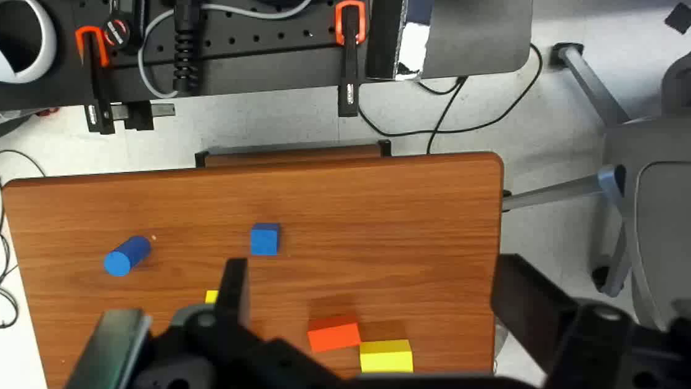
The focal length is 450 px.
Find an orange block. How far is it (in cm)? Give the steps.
Position in the image: (333, 332)
Edges: (308, 337), (358, 329)
Size in pixels = √((358 - 308)² + (337 - 329)²) = 51 px
Real size ≈ 6.1 cm
Distance = focal length × real size / size in pixels = 450 × 6.1 / 51 = 53.8 cm
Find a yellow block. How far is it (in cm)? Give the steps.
Position in the image: (385, 355)
Edges: (360, 356), (412, 356)
Size in pixels = 412 - 360 = 52 px
Real size ≈ 6.1 cm
Distance = focal length × real size / size in pixels = 450 × 6.1 / 52 = 52.8 cm
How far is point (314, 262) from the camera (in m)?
0.550
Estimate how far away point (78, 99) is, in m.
0.578
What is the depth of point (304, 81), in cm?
54.7
